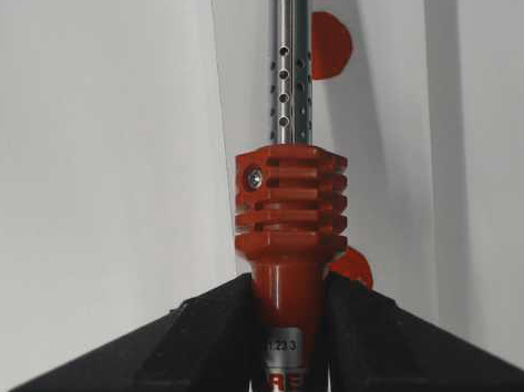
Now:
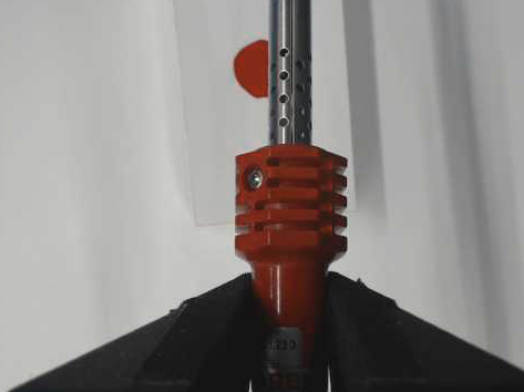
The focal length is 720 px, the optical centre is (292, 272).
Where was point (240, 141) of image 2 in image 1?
hidden
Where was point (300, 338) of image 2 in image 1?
moved
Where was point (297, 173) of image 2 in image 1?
moved
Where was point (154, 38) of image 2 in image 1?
[207, 219]
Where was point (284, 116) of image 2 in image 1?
moved
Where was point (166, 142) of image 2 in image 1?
hidden
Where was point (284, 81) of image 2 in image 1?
moved
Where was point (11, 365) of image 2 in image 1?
out of view
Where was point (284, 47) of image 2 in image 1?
moved
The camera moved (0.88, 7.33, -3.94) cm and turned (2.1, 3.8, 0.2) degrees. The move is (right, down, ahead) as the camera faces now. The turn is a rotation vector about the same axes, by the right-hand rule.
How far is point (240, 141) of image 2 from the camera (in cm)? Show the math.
Same point in image 1: hidden, so can't triangulate
Depth by eye ≈ 23.6 cm
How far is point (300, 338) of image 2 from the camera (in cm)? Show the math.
Same point in image 1: it moved, so can't triangulate
Depth by eye ≈ 14.5 cm
